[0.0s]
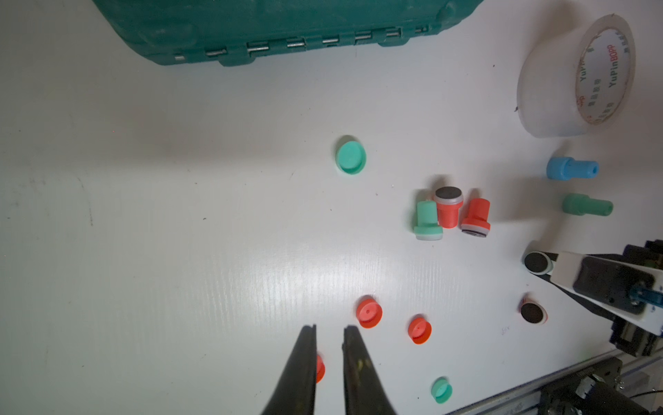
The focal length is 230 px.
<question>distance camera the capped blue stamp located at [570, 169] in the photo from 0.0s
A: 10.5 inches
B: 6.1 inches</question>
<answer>A: 10.5 inches</answer>
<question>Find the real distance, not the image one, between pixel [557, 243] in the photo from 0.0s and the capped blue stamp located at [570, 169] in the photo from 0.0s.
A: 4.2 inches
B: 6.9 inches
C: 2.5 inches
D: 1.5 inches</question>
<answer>A: 4.2 inches</answer>
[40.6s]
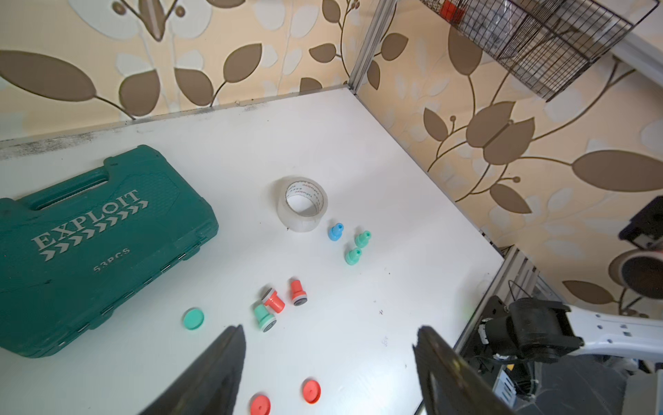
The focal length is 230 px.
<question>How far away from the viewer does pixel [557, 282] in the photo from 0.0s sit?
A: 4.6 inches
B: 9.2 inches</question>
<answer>B: 9.2 inches</answer>
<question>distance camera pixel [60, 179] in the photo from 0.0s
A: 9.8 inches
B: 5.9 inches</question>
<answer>B: 5.9 inches</answer>
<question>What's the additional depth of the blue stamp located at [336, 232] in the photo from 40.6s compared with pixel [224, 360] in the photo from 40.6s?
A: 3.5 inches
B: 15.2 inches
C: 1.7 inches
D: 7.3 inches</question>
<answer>B: 15.2 inches</answer>
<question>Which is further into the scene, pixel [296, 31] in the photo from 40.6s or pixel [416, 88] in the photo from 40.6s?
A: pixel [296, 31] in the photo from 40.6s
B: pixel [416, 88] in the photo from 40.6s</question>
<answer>B: pixel [416, 88] in the photo from 40.6s</answer>
